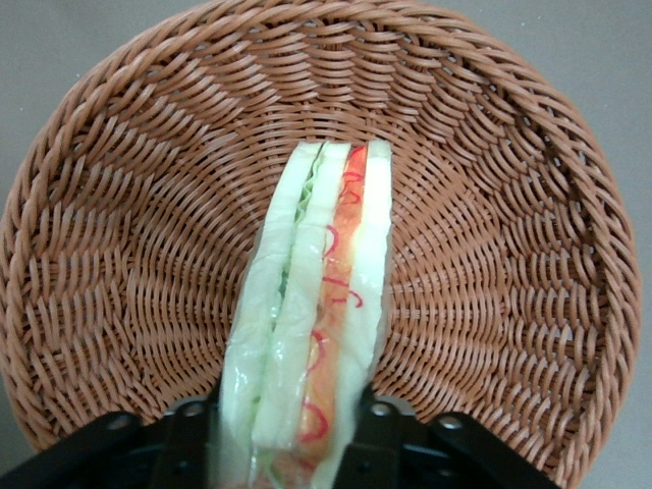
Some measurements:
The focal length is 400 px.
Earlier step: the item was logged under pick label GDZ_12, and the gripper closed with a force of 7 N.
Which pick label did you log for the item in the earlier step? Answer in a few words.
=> GDZ_12
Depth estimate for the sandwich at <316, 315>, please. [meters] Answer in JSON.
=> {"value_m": 0.133}
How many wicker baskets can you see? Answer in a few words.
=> One wicker basket.
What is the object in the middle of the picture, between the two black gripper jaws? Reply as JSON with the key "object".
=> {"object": "sandwich"}
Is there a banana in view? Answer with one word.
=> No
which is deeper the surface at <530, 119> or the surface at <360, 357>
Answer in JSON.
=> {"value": "surface at <530, 119>"}
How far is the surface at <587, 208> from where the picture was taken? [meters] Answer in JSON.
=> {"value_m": 0.170}
